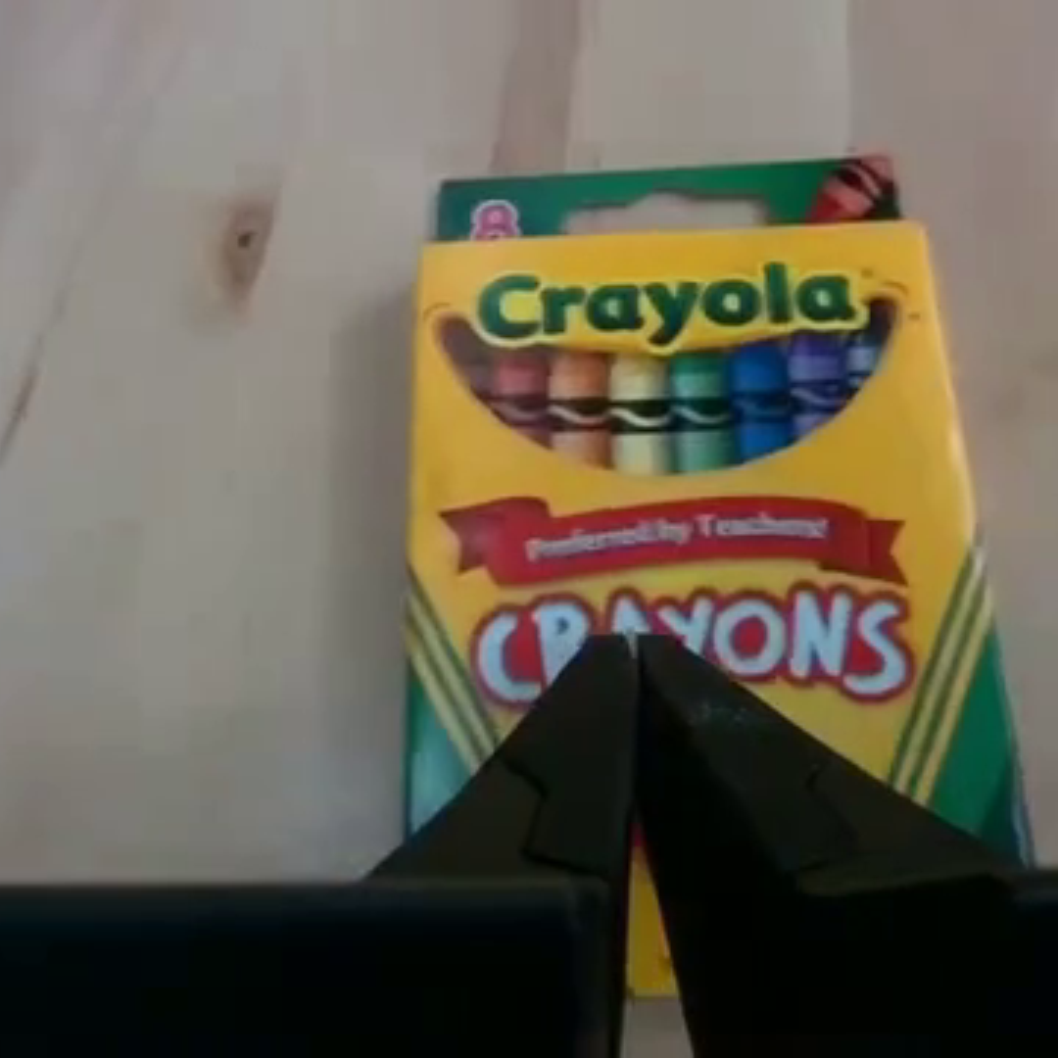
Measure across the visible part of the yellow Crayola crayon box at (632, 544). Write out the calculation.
Physical span ≈ 6.9 cm
Opposite edges: (408, 548), (972, 540)
Span in pixels = √((972 - 408)² + (548 - 540)²) = 564 px
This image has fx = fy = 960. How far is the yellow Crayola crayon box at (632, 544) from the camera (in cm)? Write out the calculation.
Depth = focal length × physical span / span in pixels = 960 × 6.9 / 564 = 11.7 cm
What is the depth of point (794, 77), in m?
0.155
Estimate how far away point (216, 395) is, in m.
0.141
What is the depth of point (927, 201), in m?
0.146
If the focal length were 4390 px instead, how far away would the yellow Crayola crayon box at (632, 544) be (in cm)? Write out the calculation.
Depth = focal length × physical span / span in pixels = 4390 × 6.9 / 564 = 53.7 cm
